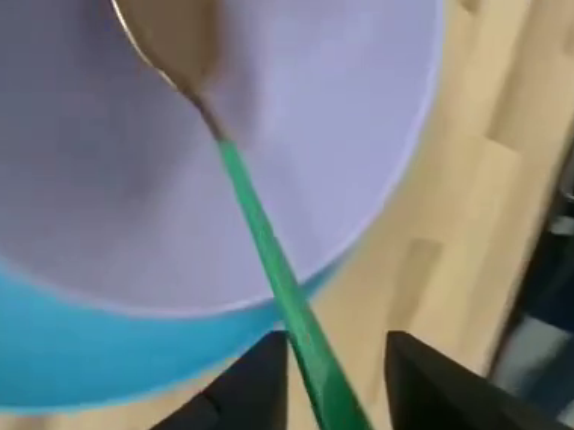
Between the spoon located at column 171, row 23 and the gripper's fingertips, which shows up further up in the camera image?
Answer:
In the camera image, the spoon located at column 171, row 23 appears further up.
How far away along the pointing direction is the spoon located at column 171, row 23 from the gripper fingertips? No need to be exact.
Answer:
Looks like 7 cm.
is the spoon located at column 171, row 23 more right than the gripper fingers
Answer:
no
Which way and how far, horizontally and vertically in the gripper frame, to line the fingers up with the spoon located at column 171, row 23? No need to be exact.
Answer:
It's 5 cm to the left and 8 cm up.
